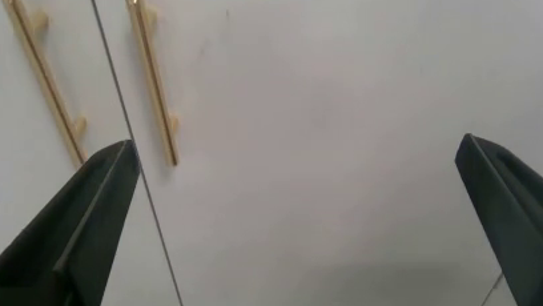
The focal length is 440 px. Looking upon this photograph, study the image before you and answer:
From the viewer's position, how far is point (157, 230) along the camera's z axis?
465 mm

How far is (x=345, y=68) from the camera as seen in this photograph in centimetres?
32.4

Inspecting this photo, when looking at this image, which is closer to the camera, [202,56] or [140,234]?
[202,56]

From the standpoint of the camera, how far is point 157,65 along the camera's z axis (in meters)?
0.32

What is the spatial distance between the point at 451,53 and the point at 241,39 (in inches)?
5.95

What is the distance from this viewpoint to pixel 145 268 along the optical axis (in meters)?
0.52

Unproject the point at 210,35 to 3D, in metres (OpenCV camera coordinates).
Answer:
(-0.042, -0.082, 0.306)

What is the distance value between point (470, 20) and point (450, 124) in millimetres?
92

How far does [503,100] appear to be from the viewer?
0.34 m

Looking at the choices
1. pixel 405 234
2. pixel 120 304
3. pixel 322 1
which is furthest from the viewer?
pixel 120 304

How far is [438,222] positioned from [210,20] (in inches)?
12.13

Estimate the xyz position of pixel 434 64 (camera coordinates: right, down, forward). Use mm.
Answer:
(119, -65, 321)

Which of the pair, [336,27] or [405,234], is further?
[405,234]

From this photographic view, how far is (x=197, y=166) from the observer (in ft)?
1.30

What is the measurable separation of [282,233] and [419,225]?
0.14 metres

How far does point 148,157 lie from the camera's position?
0.39 metres

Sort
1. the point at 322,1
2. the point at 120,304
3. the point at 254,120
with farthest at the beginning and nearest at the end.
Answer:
the point at 120,304, the point at 254,120, the point at 322,1

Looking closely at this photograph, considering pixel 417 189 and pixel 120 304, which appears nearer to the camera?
pixel 417 189

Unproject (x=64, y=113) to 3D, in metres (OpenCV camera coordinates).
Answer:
(-0.169, -0.032, 0.352)

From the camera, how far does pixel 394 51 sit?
12.34 inches

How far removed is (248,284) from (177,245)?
0.11m

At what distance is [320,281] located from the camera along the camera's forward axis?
0.53m

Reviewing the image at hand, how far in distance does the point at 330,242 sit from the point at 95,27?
315 millimetres
